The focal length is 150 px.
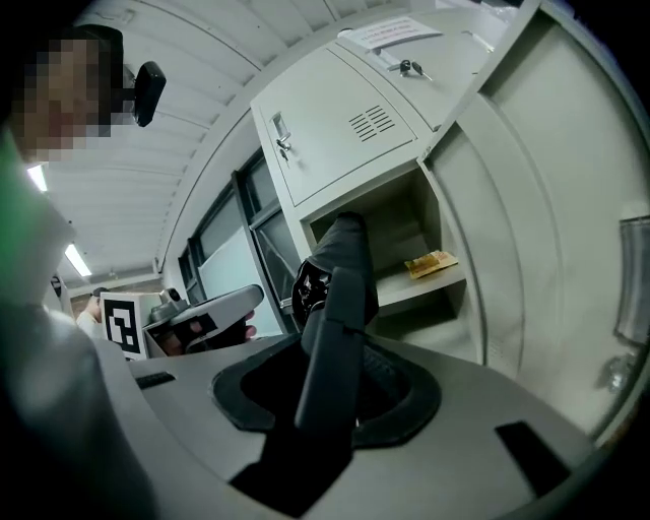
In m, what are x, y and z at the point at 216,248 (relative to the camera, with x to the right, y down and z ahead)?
(-1.573, -0.139, 1.924)

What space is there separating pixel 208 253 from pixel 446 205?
276.5 centimetres

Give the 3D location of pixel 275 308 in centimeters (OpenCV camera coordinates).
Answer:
(-45.6, 45.3, 130.4)

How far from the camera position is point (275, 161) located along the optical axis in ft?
1.02

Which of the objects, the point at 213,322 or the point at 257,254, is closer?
the point at 213,322

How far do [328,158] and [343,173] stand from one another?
0.04 m

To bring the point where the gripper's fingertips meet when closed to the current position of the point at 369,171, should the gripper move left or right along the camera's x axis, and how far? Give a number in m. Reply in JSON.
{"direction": "right", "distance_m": 0.079}

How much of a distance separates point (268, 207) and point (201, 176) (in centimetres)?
99.1

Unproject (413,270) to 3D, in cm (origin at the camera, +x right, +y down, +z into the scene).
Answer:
(20.6, 3.0, 33.2)

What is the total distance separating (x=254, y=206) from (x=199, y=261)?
170.8 cm

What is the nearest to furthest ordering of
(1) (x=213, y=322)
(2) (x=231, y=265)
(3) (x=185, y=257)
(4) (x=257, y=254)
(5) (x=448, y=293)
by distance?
(1) (x=213, y=322), (5) (x=448, y=293), (4) (x=257, y=254), (2) (x=231, y=265), (3) (x=185, y=257)

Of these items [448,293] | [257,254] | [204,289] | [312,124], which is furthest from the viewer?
[204,289]

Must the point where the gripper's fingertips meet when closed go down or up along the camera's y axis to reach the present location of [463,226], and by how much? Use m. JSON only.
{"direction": "up", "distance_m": 0.100}

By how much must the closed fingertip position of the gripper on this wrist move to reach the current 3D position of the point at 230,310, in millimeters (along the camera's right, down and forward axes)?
(-96, 3, 37)

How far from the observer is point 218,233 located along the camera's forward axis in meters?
1.86

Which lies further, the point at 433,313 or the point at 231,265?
the point at 231,265

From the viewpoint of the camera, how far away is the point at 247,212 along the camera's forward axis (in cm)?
138.2

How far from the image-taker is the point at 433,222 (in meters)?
0.34

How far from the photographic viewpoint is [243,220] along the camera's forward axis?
1.37 metres

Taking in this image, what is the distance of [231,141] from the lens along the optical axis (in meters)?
1.05

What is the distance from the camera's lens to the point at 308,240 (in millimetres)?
303

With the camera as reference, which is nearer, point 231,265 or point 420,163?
point 420,163

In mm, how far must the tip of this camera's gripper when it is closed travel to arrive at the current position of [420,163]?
267

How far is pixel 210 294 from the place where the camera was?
6.838ft

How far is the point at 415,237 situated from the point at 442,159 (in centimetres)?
43.8

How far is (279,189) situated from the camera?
1.034 feet

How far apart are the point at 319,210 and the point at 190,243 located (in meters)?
3.00
